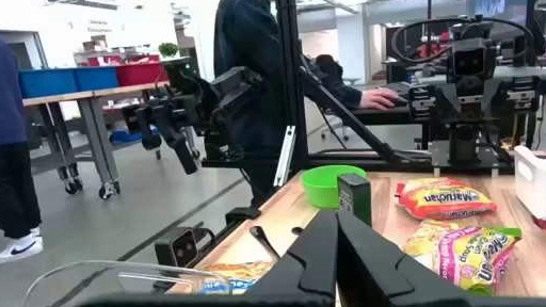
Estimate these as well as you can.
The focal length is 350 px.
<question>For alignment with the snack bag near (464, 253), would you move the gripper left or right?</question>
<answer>right</answer>
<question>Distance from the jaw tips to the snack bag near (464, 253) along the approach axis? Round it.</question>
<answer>approx. 0.21 metres</answer>
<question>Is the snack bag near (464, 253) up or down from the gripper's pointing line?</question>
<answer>down</answer>
